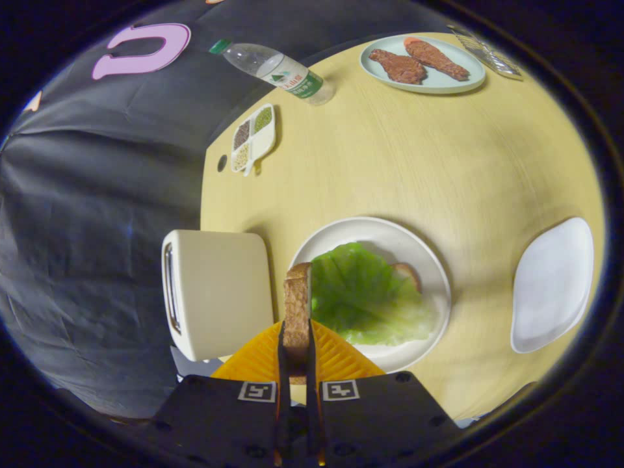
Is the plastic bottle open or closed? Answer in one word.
Closed
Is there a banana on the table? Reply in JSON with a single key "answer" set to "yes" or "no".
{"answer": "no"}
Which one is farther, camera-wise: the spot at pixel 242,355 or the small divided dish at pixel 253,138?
the small divided dish at pixel 253,138
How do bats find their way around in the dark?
Most bats use echolocation, making high-pitched sounds and listening for the echoes.
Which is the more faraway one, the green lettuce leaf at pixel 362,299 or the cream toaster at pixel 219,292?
the cream toaster
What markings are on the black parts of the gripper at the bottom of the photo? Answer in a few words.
black-and-white square markers
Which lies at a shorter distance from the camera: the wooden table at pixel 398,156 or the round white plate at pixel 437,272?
the round white plate
